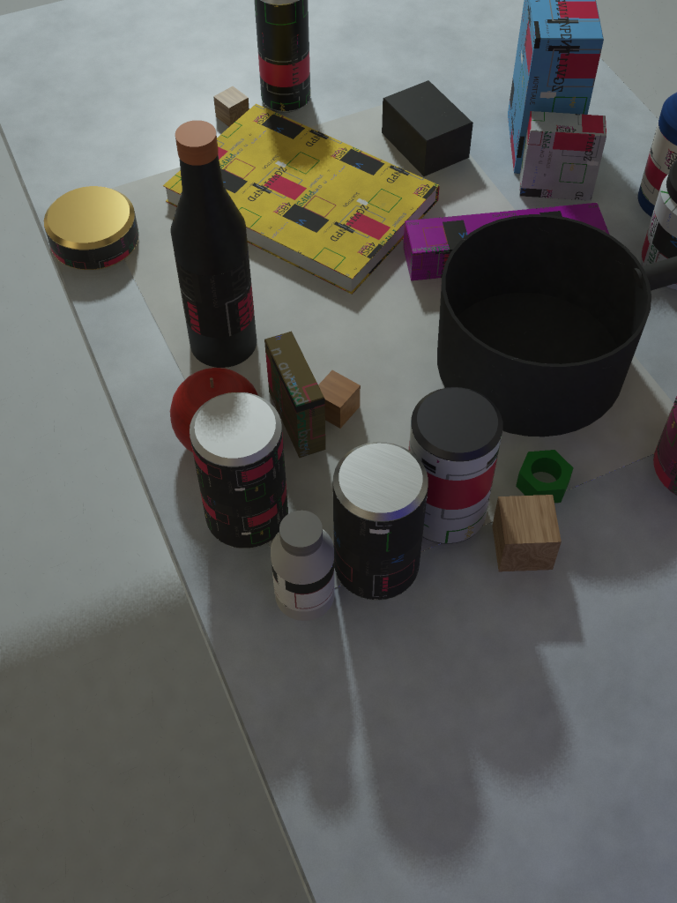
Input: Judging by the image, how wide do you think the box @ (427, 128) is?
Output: 95 mm
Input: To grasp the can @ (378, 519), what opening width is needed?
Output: 63 mm
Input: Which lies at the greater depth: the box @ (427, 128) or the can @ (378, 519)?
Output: the box
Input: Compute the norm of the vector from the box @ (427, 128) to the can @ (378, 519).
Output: 508 mm
